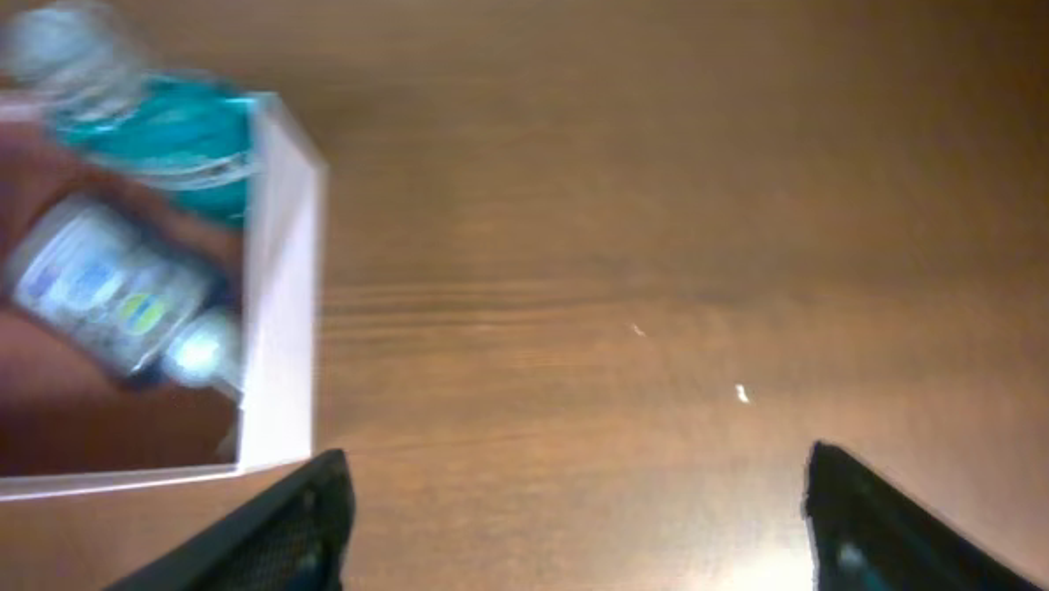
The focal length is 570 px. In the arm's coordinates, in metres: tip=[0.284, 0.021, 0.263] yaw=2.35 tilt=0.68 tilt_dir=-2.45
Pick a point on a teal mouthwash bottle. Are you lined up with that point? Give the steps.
Teal mouthwash bottle: pixel (159, 124)
Going straight down, the gripper lands at: (529, 433)
Gap right in the picture ≈ -0.171 m
Gap up in the picture ≈ 0.138 m
Picture right, in the arm's axes = (cos(yaw), sin(yaw)) = (cos(2.35), sin(2.35)) = (-0.703, 0.711)
Picture up, in the arm's axes = (-sin(yaw), cos(yaw)) = (-0.711, -0.703)
Move = gap right * picture right + gap up * picture up = -0.171 * (-0.703, 0.711) + 0.138 * (-0.711, -0.703) = (0.022, -0.219) m
Target = tip + move = (0.284, 0.021) + (0.022, -0.219) = (0.306, -0.198) m
Length of the move = sqrt(0.022^2 + (-0.219)^2) = 0.220 m
Lined up (within 0.02 m)? 0.220 >= 0.02, so no
